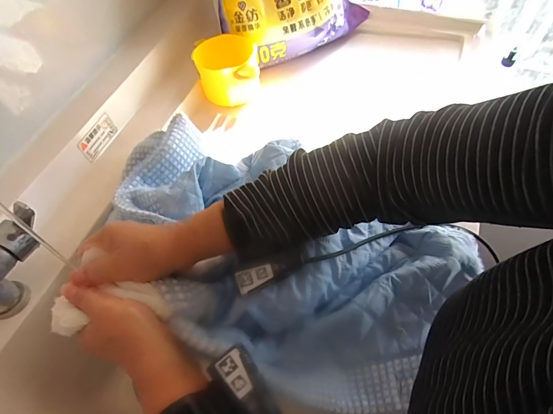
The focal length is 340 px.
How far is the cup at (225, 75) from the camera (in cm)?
59.5
